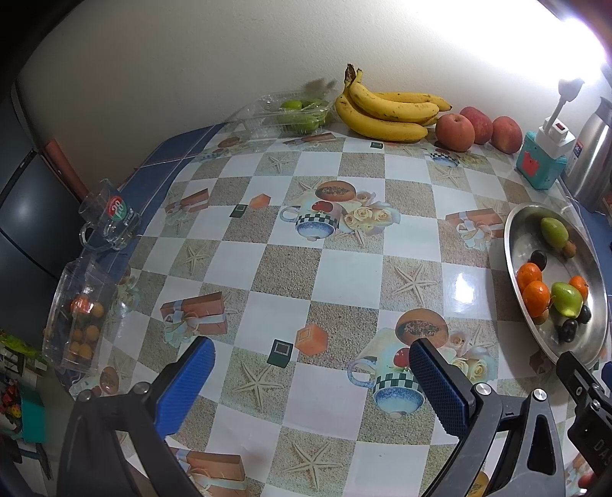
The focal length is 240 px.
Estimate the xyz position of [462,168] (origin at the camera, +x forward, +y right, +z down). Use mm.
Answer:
(293, 244, -161)

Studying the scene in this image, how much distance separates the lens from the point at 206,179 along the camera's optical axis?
1.197 ft

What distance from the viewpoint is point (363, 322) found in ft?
0.701

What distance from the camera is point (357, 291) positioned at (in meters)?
0.229

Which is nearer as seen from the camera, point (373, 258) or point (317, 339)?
point (317, 339)

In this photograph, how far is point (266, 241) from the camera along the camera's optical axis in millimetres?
280

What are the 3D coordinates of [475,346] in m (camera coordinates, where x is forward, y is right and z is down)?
(0.178, 0.161, 0.075)

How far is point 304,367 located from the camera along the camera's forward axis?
0.200 m

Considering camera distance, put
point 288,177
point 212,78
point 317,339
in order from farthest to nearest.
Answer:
1. point 212,78
2. point 288,177
3. point 317,339

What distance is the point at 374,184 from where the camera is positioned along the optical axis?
0.297 m

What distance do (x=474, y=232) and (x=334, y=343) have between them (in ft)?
0.713

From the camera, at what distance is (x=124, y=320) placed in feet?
0.836

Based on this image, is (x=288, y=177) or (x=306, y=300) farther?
(x=288, y=177)

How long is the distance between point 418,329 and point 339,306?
0.263 ft

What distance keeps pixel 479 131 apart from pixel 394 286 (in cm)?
37.4

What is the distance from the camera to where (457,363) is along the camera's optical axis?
17.5 centimetres

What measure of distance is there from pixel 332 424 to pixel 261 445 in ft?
0.224
